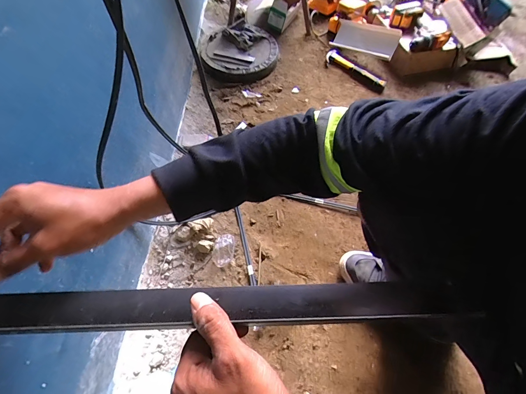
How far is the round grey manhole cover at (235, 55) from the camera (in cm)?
114.9
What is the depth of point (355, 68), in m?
1.104
